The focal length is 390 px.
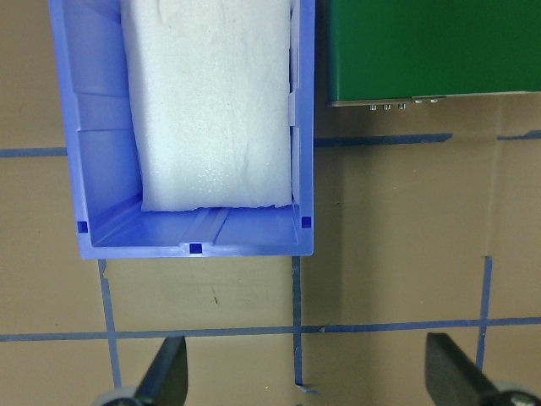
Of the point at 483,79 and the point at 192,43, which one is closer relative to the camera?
the point at 483,79

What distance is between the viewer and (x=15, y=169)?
18.24 inches

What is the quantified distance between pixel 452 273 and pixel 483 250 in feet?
0.155

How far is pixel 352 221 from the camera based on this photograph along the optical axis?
479mm

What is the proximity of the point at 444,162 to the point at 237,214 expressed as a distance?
25.1 centimetres

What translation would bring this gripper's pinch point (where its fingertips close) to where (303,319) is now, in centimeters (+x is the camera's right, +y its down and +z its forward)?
(2.8, 9.1, 34.7)

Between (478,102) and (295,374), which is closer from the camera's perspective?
(478,102)

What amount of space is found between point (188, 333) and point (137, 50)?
13.61 inches

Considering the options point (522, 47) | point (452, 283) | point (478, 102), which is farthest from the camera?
point (452, 283)

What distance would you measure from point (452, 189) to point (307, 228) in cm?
23.4

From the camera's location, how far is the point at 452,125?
0.454m

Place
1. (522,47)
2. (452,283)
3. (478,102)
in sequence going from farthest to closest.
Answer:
(452,283), (478,102), (522,47)

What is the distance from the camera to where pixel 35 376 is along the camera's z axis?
52.5 cm

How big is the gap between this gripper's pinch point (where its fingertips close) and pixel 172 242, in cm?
21.8

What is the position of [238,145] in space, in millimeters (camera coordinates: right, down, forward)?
(-37, -64, 423)

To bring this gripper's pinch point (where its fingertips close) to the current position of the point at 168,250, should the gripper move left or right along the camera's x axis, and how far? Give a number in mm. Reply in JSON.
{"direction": "left", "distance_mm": 103}

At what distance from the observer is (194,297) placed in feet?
1.639

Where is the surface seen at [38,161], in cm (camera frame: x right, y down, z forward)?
(-27.6, -5.1, 46.1)

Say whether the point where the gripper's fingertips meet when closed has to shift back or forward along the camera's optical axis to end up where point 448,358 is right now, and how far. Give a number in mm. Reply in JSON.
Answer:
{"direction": "back", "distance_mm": 34}

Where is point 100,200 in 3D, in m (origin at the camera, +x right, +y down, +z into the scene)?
(-0.156, -0.003, 0.355)

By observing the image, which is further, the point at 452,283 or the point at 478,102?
the point at 452,283

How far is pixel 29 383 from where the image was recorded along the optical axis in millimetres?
527

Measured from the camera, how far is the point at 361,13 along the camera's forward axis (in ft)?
1.176

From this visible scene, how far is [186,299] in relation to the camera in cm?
50.0

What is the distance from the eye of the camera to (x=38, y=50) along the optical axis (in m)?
0.434

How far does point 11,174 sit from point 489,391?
521 mm

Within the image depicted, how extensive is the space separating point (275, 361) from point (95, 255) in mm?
290
